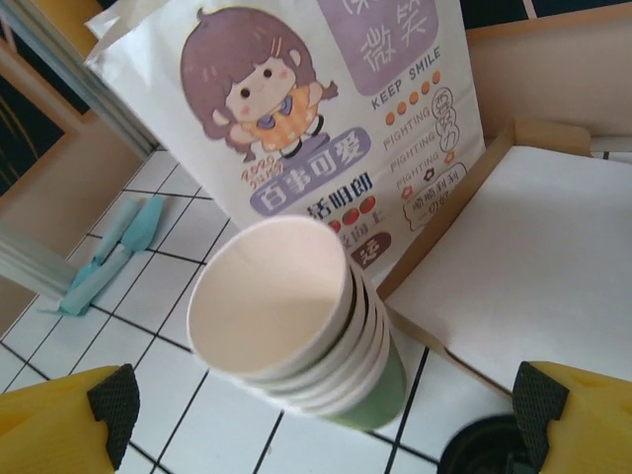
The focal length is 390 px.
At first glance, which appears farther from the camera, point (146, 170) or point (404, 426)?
point (146, 170)

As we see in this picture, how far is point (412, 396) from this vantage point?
0.298 meters

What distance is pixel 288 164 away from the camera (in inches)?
10.15

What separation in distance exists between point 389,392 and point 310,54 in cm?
21.9

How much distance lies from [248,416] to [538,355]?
0.783ft

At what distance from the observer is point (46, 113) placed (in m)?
0.661

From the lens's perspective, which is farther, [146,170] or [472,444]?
[146,170]

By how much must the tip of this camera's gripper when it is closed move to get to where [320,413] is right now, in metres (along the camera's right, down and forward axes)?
(0.001, 0.061, 0.121)

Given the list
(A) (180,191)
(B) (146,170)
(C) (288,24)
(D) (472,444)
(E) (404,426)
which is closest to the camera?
(C) (288,24)

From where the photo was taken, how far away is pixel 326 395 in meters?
0.202

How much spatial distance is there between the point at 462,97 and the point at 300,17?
0.152 metres

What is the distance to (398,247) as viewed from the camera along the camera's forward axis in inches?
14.38

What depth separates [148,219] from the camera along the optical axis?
0.577 m

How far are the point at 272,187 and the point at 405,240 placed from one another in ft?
0.507

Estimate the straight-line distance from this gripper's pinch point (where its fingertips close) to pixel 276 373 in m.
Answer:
0.088

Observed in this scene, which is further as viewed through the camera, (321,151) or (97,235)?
(97,235)

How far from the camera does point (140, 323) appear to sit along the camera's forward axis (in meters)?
0.474

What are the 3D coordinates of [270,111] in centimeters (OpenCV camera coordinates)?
(-2.7, -7.6, 22.9)

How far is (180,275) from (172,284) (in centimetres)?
1.6

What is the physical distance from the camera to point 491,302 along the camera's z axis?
283 mm

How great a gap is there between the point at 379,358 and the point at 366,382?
0.049 feet

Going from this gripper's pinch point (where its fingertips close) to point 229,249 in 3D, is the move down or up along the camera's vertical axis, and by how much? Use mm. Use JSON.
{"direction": "up", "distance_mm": 30}

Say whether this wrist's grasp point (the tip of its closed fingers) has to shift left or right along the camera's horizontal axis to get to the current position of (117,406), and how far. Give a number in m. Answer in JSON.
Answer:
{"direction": "left", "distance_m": 0.046}

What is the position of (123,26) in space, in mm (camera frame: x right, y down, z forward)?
(-109, -122, 219)

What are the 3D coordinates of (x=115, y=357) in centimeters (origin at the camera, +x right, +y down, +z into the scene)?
(-23.7, 13.8, 45.7)

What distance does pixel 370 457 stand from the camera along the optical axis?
28.5 cm

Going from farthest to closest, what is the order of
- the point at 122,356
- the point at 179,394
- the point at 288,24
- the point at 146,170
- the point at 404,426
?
the point at 146,170, the point at 122,356, the point at 179,394, the point at 404,426, the point at 288,24
